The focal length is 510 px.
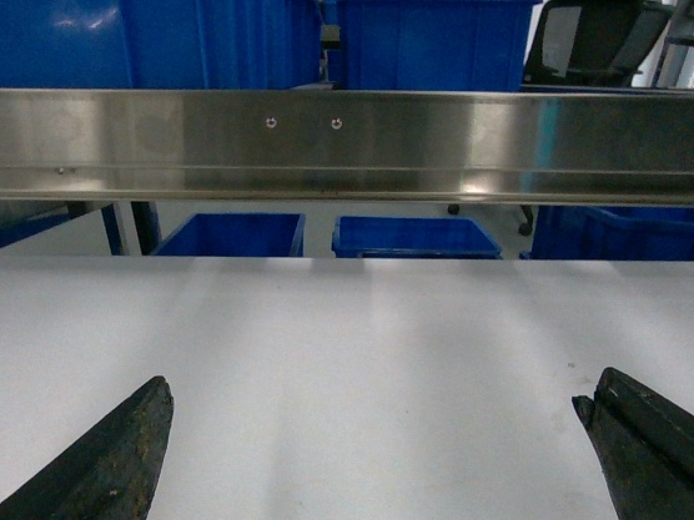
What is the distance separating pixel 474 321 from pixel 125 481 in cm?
40.6

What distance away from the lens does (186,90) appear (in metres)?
0.428

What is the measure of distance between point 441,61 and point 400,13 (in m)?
0.111

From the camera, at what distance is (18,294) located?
0.482m

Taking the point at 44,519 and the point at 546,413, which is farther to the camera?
the point at 546,413

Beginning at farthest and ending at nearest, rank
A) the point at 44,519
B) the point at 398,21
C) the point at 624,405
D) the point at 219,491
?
1. the point at 398,21
2. the point at 219,491
3. the point at 624,405
4. the point at 44,519

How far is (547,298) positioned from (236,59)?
0.363m

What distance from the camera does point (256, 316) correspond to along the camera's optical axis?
1.493 feet

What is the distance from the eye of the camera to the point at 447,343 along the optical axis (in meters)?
0.426

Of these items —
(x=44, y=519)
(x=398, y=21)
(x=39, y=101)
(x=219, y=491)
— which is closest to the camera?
(x=44, y=519)

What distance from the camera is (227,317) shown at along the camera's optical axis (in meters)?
0.452

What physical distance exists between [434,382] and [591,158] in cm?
25.6

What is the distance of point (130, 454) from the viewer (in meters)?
0.080

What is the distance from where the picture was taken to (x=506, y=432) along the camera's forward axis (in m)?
0.341

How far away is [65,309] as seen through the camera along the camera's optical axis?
46.0 centimetres

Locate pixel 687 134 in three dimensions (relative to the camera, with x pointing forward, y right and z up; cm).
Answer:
(45.3, 30.0, 11.1)

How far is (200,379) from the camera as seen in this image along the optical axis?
0.380 meters

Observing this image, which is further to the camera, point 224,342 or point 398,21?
point 398,21

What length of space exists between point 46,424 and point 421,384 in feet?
0.873

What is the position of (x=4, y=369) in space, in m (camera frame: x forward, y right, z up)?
(0.387, -0.269, -0.087)

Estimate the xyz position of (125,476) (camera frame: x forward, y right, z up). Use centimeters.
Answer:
(7.9, -3.6, -3.5)

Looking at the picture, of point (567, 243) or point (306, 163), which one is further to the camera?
point (567, 243)

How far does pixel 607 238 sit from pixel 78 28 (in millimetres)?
804
